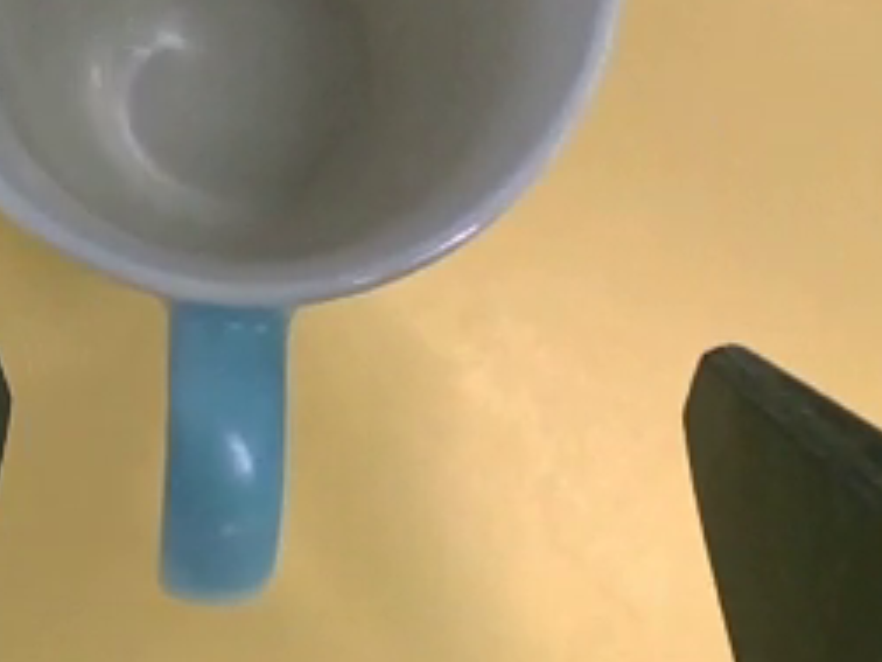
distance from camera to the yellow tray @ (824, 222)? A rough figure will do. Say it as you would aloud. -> Twenty-six centimetres
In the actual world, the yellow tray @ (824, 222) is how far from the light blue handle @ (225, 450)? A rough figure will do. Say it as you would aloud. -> Fifteen centimetres
